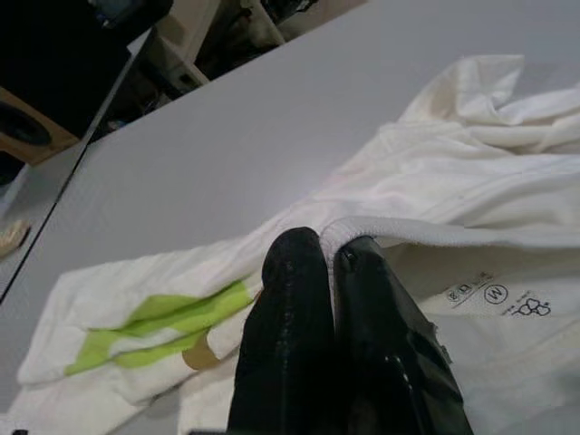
Where along the depth axis is the point at (487,169), counting from the camera?
[a] 30.0 centimetres [b] 20.2 centimetres
b
Where along the depth axis is the point at (517,150), counting from the camera?
[a] 14.3 centimetres [b] 20.7 centimetres [c] 29.9 centimetres
b
Where along the depth axis is the point at (299,139), counting from the camera?
[a] 20.9 centimetres [b] 34.2 centimetres [c] 12.8 centimetres
b
Where along the depth axis is the point at (552,132), counting from the camera?
[a] 19.5 centimetres [b] 36.9 centimetres
a
